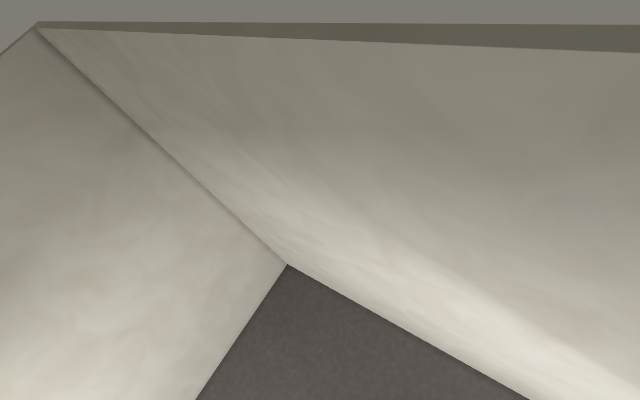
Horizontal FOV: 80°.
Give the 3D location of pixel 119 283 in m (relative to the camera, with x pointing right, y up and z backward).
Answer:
(-1.343, -0.559, -2.545)

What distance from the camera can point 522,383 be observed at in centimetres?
218.9

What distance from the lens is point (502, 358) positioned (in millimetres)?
1967

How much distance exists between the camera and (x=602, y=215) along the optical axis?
674 mm

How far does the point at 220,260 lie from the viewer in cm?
315.5

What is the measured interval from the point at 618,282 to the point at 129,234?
2.534m

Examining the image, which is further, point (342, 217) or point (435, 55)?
point (342, 217)

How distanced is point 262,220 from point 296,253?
0.487 meters

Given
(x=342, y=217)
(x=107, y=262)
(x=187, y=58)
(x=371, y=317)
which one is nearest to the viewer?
(x=187, y=58)

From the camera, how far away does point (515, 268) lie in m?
1.038

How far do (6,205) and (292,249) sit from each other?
1.733 m

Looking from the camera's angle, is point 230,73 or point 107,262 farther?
point 107,262

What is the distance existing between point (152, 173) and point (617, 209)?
2.459 m

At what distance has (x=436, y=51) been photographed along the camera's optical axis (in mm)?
584

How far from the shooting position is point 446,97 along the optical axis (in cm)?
65.3

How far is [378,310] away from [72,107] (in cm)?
243.8

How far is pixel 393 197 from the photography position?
1107 mm

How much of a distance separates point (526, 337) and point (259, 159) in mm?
1254

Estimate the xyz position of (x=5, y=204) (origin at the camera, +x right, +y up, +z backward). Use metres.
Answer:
(-1.617, -0.023, -1.953)

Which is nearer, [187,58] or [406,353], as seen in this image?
[187,58]

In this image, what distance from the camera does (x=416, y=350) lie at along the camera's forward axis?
9.520ft

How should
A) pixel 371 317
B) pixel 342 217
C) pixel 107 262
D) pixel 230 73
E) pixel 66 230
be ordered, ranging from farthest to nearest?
pixel 371 317 → pixel 107 262 → pixel 66 230 → pixel 342 217 → pixel 230 73

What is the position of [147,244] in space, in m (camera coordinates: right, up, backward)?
(-1.188, -0.306, -2.616)
